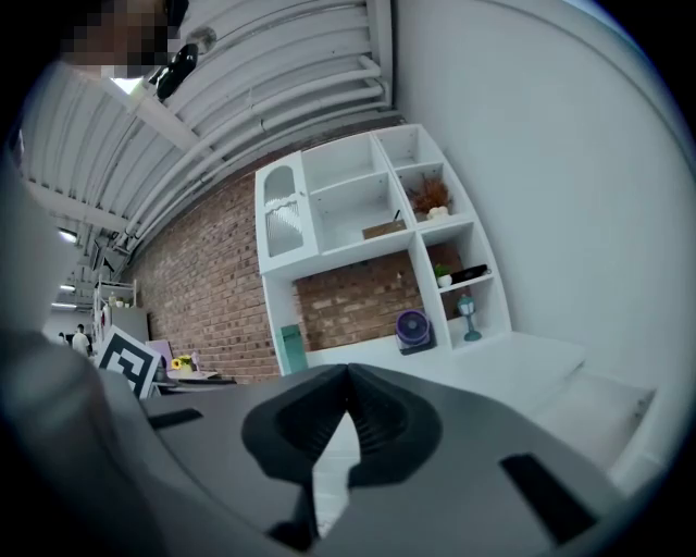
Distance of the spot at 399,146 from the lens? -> 32.0 inches.
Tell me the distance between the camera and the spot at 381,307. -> 35.9 inches.
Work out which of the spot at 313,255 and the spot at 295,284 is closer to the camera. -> The spot at 313,255.
